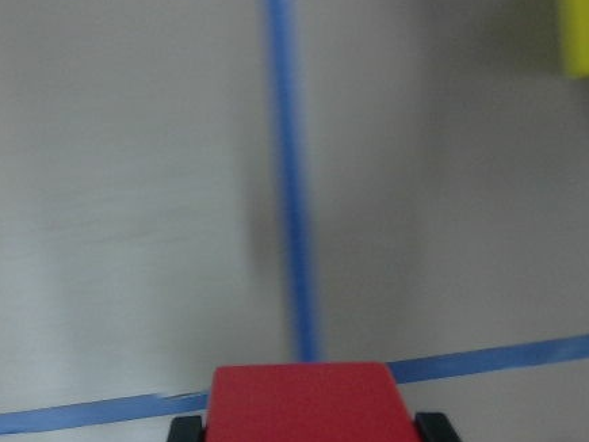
Query: Give me the depth of the spot at pixel x=113, y=274. Use mm.
Result: 258 mm
Query: Give me the depth of the spot at pixel x=52, y=90. Use mm.
Result: 248 mm
Query: Give me the depth of the spot at pixel x=132, y=122. Use mm.
Result: 251 mm
